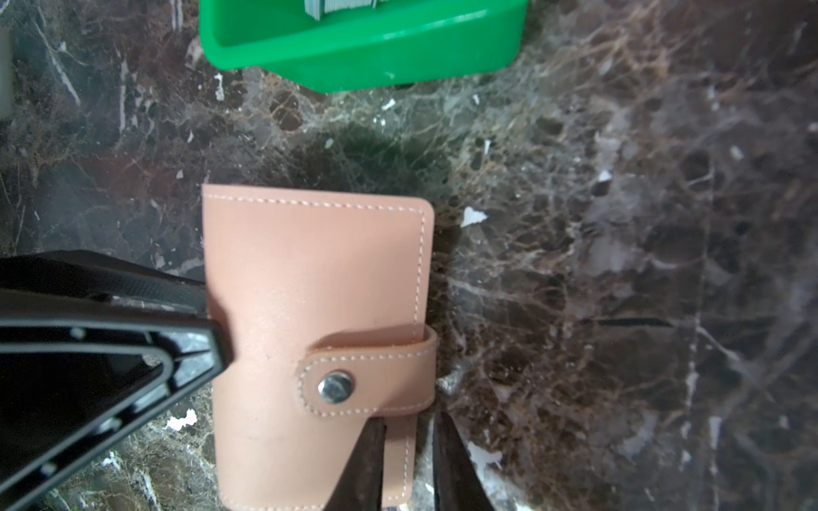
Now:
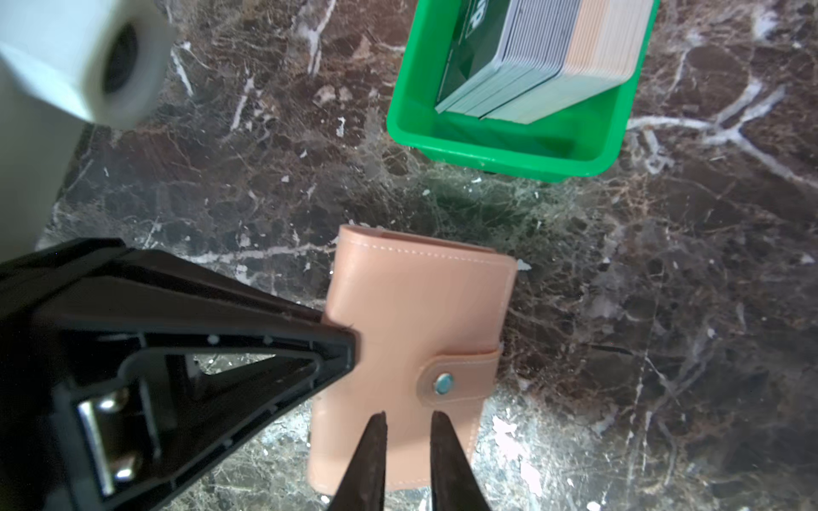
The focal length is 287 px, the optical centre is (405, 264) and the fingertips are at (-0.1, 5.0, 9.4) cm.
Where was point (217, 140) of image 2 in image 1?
[112, 149]
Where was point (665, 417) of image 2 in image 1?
[747, 425]
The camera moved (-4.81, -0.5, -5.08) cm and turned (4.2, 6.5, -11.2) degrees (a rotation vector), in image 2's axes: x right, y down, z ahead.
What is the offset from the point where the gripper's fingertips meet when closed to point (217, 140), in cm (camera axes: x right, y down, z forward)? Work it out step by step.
Same point in image 1: (112, 149)
Lens distortion: small
With the camera's turn undone = (112, 149) rotated by (-4.2, -6.5, 11.2) degrees = (80, 97)
Disparity in x = 80 - 217 = -137 px
Pixels from centre = 80 - 405 = -325 px
Depth = (focal length × move right - pixels from centre × move ahead) / disparity = (287 × (-4.81) - (-325) × (-5.08)) / (-137) = (-1380.47 - 1651) / (-137) = -3031.47 / (-137) = 22.1 cm
Right of the camera ≈ -14.5 cm
Down from the camera ≈ -9.0 cm
From the fingertips = (right, down, depth) - fingertips = (-14.5, -9.0, 22.1) - (-0.1, 5.0, 9.4) = (-14.4, -14.0, 12.7) cm
Between the fingers? no
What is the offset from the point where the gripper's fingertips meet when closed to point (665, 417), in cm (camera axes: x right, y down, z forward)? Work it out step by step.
Same point in image 1: (747, 425)
Lens distortion: small
With the camera's turn undone = (747, 425) rotated by (-4.2, -6.5, 11.2) degrees = (656, 491)
Disparity in y = 491 - 417 = 74 px
Pixels from centre = 491 - 264 = 227 px
Depth = (focal length × move down - pixels from centre × move ahead) / disparity = (287 × (-0.5) - 227 × (-5.08)) / 74 = (-143.5 - (-1153.16)) / 74 = 1009.66 / 74 = 13.6 cm
Right of the camera ≈ 12.4 cm
Down from the camera ≈ 6.8 cm
From the fingertips = (right, down, depth) - fingertips = (12.4, 6.8, 13.6) - (-0.1, 5.0, 9.4) = (12.5, 1.8, 4.2) cm
Between the fingers? no
